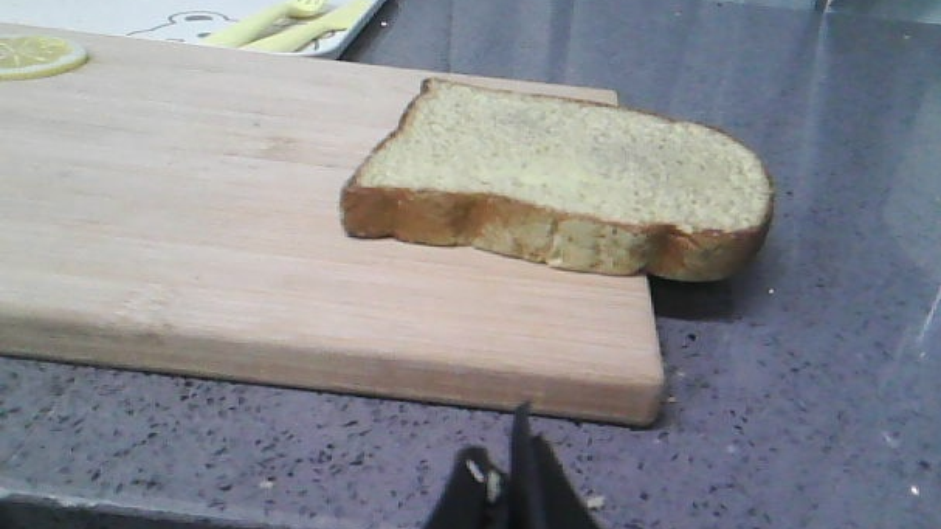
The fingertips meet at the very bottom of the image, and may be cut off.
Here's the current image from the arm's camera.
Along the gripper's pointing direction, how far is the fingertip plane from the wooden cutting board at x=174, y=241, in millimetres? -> 131 mm from the fingertips.
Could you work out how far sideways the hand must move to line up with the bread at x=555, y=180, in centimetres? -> 1.8 cm to the right to line up with the bread at x=555, y=180.
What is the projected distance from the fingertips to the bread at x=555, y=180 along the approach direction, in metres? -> The bread at x=555, y=180: 0.158 m.
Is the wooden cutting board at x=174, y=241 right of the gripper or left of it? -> The answer is left.
